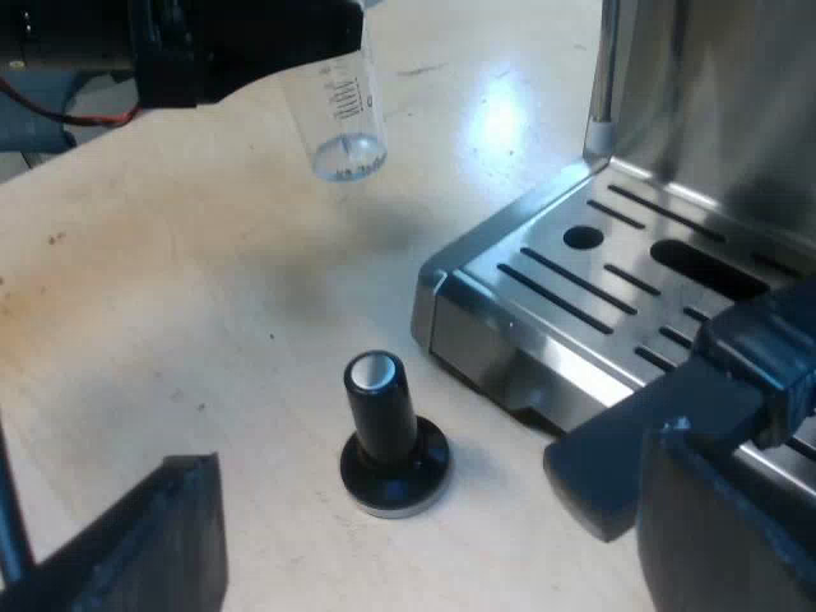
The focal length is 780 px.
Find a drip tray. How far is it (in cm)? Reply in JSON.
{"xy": [562, 309], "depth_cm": 33.7}
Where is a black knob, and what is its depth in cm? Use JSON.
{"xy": [395, 462], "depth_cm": 33.0}
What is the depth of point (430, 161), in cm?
52.9
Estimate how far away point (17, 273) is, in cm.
49.6
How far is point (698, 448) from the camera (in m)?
0.101
